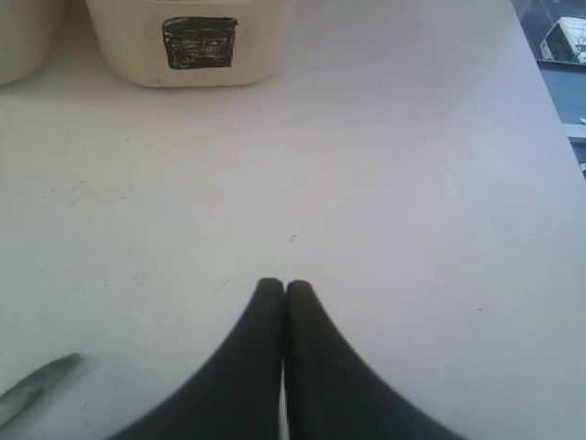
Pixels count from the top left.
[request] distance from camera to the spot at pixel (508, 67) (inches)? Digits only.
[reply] 20.0
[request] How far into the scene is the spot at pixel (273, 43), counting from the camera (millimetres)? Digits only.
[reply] 384
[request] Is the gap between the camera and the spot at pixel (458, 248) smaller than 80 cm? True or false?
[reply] true
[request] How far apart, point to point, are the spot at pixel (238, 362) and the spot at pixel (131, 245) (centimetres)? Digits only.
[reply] 27.5
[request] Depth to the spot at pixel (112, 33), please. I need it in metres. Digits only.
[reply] 0.356
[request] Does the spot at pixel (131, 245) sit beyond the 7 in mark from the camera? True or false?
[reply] true
